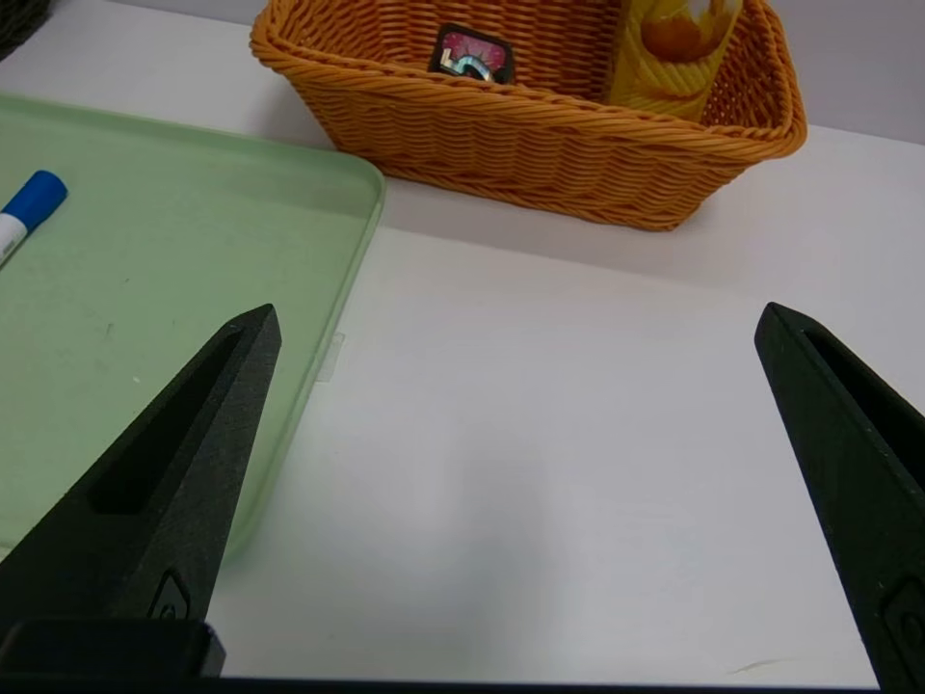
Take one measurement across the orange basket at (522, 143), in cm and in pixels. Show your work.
Physical size ≈ 26.3 cm
Opposite edges: (314, 115), (804, 115)
Size in pixels = 804 - 314 = 490 px
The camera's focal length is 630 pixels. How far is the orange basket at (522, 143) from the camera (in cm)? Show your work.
Distance = focal length * physical size / size in pixels = 630 * 26.3 / 490 = 33.8 cm
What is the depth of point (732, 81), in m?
0.398
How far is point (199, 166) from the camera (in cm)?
38.4
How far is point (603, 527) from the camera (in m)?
0.265
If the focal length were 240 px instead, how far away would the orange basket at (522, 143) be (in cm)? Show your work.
Distance = focal length * physical size / size in pixels = 240 * 26.3 / 490 = 12.9 cm
